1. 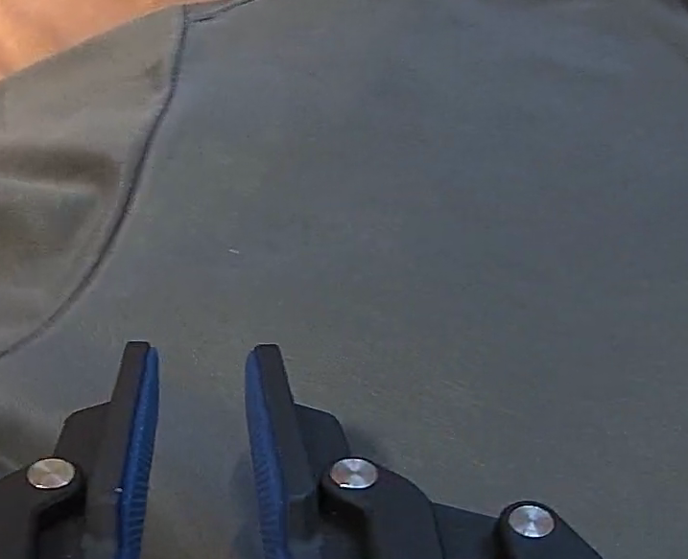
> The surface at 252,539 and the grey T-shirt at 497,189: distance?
4.7 in
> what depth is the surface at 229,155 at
7.8 in
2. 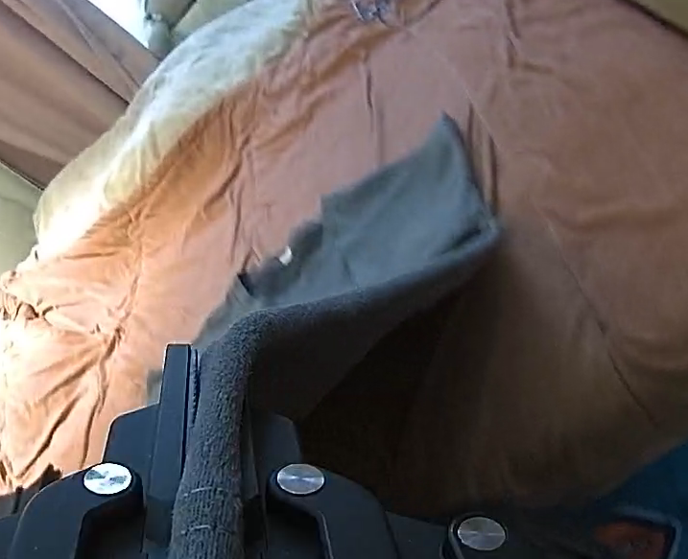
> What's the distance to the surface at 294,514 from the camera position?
3.4 in
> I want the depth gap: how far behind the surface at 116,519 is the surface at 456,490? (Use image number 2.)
11.8 in
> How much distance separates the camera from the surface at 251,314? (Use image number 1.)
6.9 in
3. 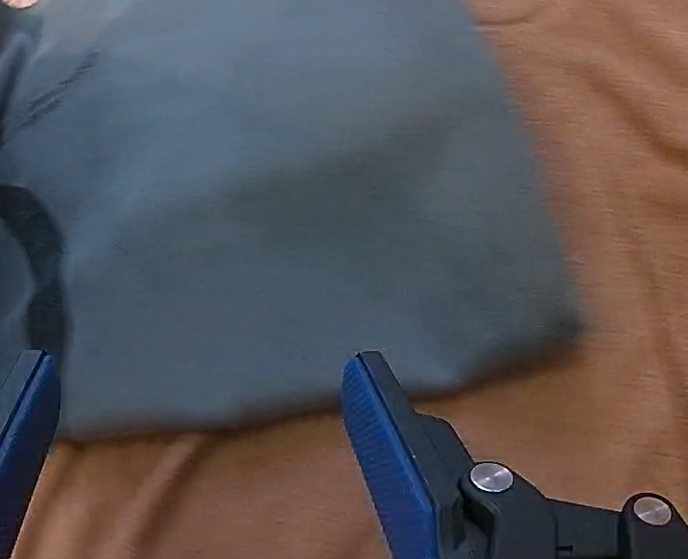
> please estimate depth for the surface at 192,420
7.3 in
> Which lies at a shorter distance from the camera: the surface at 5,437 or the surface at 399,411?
The surface at 5,437
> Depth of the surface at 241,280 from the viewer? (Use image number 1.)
7.0 in
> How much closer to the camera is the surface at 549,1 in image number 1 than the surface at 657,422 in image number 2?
4.3 in
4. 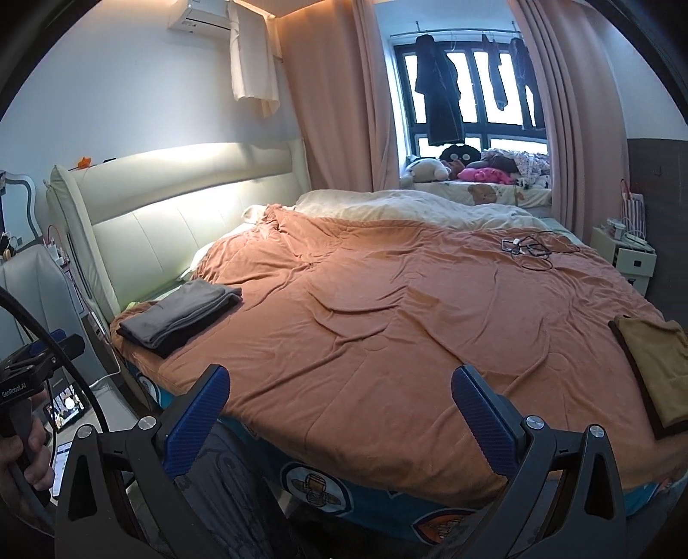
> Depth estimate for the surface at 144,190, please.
44.5 in
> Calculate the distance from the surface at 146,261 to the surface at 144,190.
15.8 in
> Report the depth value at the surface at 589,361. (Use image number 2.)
13.5 in
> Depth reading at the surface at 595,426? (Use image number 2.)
13.2 in
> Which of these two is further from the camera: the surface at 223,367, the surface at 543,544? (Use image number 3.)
The surface at 223,367
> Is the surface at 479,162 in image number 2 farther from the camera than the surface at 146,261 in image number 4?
No
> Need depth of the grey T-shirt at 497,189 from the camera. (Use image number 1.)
7.0 in
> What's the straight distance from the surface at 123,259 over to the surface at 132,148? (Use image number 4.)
24.7 in
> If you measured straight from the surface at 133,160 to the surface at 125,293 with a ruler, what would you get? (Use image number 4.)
28.5 in
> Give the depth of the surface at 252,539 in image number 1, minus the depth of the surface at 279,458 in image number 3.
-1.4 in
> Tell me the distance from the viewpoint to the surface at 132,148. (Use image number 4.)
40.0 in
